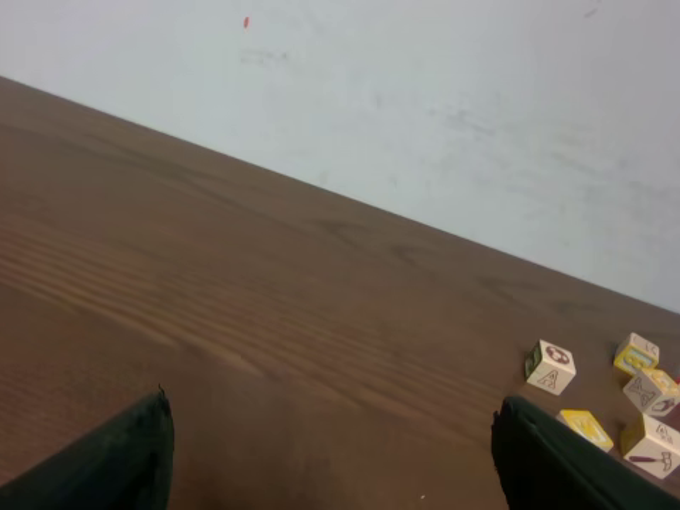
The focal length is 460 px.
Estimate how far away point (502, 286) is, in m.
0.54
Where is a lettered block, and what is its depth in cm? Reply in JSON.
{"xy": [550, 370], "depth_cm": 38.7}
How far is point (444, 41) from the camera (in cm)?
50.6
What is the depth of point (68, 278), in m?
0.34
